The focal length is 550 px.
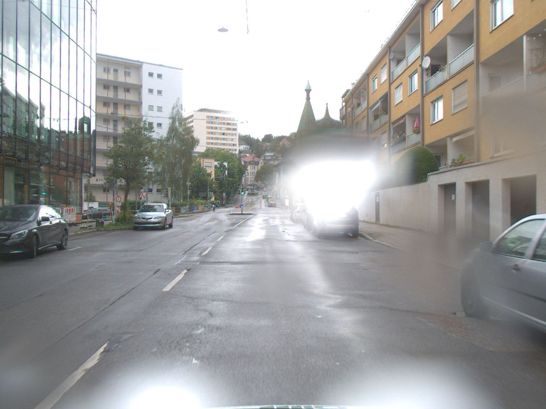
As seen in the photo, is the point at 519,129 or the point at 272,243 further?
the point at 519,129

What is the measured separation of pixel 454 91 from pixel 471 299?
1004 inches

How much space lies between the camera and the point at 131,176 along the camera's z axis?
3295 centimetres

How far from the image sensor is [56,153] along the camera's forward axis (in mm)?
30506

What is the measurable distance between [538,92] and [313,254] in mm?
12054

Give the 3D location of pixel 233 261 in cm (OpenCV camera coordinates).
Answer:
(-104, 145, 1454)

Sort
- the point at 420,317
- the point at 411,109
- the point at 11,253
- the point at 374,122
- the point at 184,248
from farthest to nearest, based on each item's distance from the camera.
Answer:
the point at 374,122 → the point at 411,109 → the point at 184,248 → the point at 11,253 → the point at 420,317

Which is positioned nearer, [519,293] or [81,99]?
[519,293]

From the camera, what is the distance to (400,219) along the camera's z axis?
29864mm

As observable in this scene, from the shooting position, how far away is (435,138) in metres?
34.0

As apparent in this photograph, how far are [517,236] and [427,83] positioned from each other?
31.5 meters

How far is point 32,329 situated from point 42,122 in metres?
22.8

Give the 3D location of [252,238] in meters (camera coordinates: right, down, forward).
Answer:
(-0.87, 1.37, 23.11)

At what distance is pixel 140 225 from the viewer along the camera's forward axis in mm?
30051

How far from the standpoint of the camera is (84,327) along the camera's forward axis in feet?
23.1

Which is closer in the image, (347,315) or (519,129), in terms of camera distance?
(347,315)

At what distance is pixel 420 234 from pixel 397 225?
6535mm

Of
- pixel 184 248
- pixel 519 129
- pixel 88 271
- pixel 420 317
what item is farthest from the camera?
pixel 519 129

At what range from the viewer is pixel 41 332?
267 inches

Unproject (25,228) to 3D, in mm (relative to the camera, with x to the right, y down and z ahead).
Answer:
(-6836, 644, 15235)

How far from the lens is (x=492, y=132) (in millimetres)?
25624

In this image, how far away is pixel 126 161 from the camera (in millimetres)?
32203

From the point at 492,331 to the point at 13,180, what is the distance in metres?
28.7
